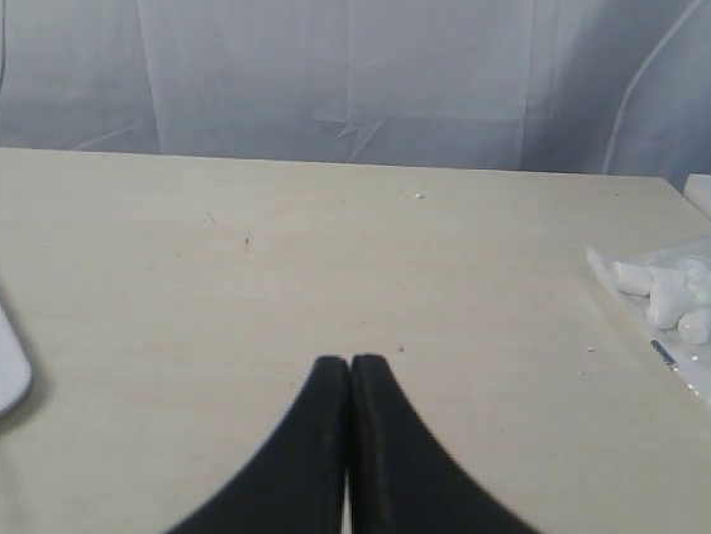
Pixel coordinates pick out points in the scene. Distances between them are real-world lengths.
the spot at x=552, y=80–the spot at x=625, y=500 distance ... 55.2 cm
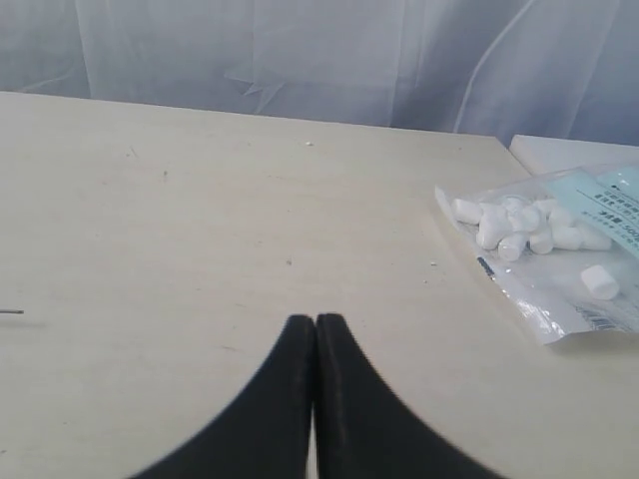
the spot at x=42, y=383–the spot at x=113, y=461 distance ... 7.1 cm
